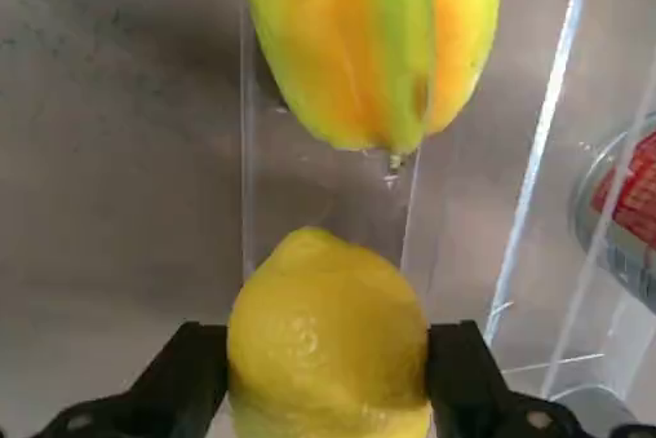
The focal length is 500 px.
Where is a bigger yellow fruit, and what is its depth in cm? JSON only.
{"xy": [328, 333], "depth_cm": 11.7}
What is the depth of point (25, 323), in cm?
19.8
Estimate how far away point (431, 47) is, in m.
0.129
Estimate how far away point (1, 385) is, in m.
0.208
